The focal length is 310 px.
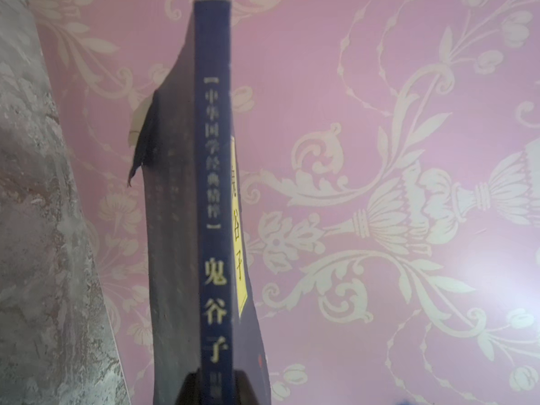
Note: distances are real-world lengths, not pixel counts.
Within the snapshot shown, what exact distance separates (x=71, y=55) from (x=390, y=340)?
40.7 centimetres

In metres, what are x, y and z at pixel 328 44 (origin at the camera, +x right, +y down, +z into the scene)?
(0.049, -0.133, 0.292)

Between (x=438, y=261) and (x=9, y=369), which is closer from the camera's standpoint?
(x=9, y=369)

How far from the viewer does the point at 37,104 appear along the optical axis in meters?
0.191

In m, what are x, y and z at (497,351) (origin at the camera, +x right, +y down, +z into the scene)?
(0.209, 0.132, 0.326)

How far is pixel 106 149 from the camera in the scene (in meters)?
0.286

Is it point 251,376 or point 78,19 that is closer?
point 251,376

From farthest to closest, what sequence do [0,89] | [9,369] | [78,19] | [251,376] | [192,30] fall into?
[78,19] > [0,89] > [9,369] > [251,376] > [192,30]

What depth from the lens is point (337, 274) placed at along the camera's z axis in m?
0.314

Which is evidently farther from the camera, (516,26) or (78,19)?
(516,26)

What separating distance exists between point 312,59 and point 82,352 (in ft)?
0.963

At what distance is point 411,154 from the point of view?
305 mm

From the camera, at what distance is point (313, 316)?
12.50 inches

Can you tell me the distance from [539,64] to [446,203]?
0.126 metres

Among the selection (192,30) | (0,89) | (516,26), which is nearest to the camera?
(192,30)

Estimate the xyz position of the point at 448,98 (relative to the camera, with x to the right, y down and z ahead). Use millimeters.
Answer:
(151, -85, 302)

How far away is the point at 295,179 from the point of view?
0.304 metres

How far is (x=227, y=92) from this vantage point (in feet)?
0.232

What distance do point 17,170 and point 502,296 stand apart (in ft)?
1.338

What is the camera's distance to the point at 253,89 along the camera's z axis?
0.294m

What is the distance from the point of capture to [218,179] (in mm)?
73

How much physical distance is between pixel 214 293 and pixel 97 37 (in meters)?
0.306

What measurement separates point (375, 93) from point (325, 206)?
0.103 m
